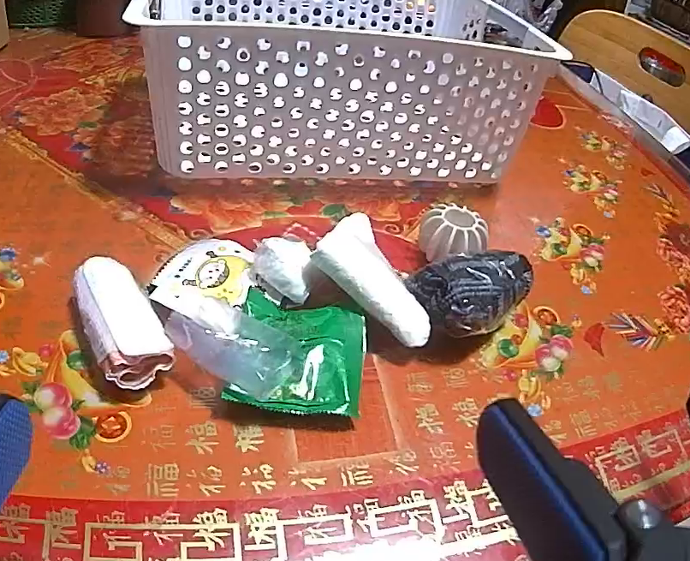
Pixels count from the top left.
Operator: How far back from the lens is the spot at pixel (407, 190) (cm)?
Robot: 39.2 centimeters.
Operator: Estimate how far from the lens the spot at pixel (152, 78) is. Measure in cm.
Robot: 28.7 centimeters.
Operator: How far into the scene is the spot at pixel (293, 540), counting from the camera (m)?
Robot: 0.196 meters.
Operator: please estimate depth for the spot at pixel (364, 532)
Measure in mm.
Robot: 203 millimeters.
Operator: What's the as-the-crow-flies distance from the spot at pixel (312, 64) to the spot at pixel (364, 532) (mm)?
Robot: 248 millimeters.
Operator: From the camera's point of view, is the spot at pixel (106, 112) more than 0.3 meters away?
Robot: Yes.
